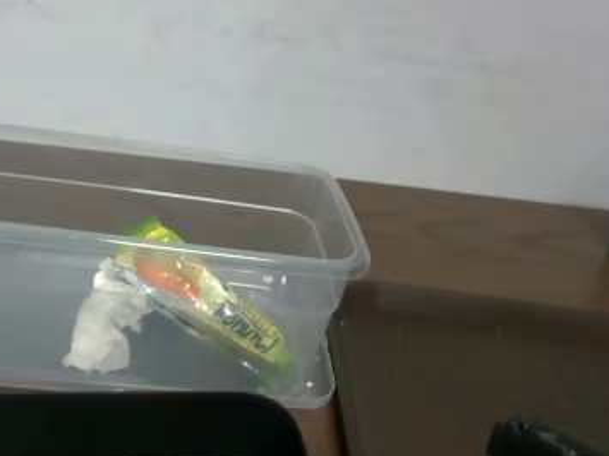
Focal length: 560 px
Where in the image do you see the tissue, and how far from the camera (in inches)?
(108,328), 11 inches
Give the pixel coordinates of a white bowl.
I can't see the white bowl here.
